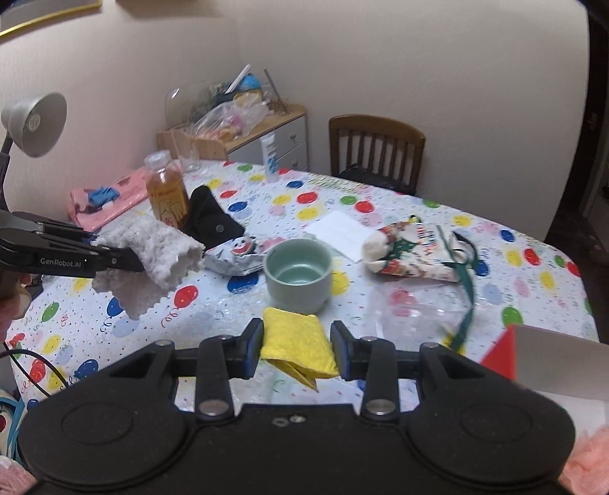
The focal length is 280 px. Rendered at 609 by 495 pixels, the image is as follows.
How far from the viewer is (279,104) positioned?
1.178 m

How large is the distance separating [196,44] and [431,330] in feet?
4.332

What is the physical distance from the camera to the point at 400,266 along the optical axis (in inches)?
15.18

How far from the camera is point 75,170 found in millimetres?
666

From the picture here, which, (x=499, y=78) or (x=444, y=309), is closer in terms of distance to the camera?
(x=444, y=309)

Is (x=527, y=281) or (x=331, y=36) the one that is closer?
(x=527, y=281)

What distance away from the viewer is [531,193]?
940 millimetres

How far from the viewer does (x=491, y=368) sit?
223mm

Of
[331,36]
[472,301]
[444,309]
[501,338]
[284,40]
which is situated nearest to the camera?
[501,338]

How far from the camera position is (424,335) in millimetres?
338

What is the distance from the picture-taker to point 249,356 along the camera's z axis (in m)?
0.096

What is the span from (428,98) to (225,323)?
45.11 inches

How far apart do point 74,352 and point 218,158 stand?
2.344ft

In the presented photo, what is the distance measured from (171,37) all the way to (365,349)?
126.1 cm

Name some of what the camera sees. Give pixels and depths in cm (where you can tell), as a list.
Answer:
- folded yellow cloth [295, 343]: 12.8 cm
- white paper [339, 232]: 51.3 cm
- crumpled printed packet [240, 255]: 43.9 cm
- green cup [299, 276]
- wooden chair [375, 149]: 120.4 cm
- clear plastic bag [415, 308]

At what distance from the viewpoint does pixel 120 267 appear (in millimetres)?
198

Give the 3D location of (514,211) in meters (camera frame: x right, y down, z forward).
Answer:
(1.016, -0.229, 1.035)

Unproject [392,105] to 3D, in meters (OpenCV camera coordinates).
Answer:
(0.404, -0.666, 1.047)
